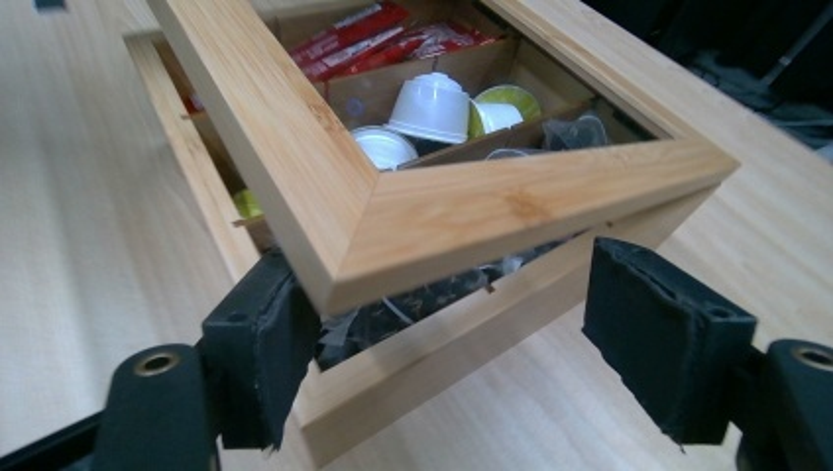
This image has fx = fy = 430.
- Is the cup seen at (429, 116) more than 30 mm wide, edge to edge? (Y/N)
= Y.
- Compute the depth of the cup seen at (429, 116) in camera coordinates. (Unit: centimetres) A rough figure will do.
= 23
